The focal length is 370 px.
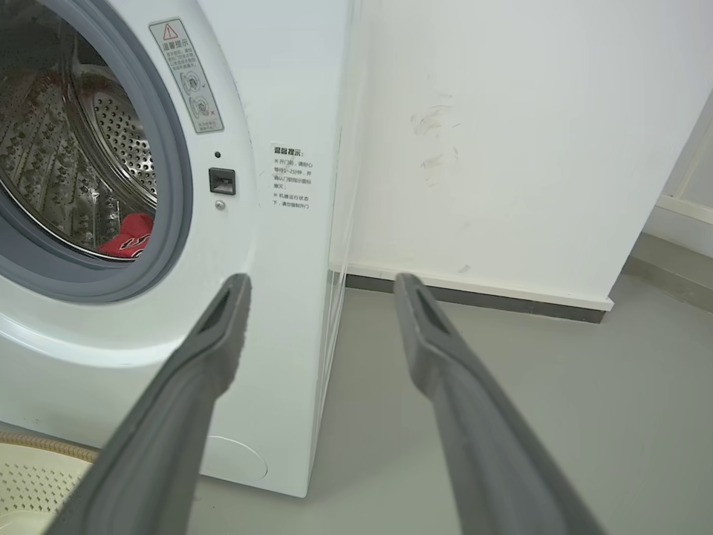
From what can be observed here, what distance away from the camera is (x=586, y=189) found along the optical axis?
2.865ft

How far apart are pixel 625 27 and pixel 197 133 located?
848 millimetres

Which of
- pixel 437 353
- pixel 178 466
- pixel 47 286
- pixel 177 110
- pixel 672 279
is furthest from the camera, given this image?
pixel 672 279

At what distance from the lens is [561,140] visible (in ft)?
2.721

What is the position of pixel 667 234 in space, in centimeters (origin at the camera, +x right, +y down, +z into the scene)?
(108.6, -11.6, 136.9)

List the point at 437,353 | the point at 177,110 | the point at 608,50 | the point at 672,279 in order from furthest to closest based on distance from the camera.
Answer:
the point at 672,279
the point at 608,50
the point at 177,110
the point at 437,353

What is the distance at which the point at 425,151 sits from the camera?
2.836 feet

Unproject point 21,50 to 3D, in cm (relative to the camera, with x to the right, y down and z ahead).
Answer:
(-49.1, -32.1, 47.0)

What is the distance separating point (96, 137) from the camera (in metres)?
0.664

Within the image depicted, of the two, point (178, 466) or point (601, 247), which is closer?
point (178, 466)

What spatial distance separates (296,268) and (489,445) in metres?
0.271

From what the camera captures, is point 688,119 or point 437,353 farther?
point 688,119

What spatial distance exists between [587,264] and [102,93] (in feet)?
3.747

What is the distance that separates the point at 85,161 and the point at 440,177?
754 mm

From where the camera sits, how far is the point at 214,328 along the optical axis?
0.087 meters

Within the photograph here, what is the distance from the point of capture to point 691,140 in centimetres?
121.6

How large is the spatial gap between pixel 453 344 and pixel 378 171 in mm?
846

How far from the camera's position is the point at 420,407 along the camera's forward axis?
72.8 cm

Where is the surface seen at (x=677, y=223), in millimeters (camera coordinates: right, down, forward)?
(1095, -151, 1334)

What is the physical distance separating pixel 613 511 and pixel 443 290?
0.562m

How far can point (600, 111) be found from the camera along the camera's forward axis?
2.614 feet

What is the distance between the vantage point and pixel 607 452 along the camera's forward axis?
68.5 cm

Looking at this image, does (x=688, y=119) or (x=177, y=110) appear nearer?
(x=177, y=110)
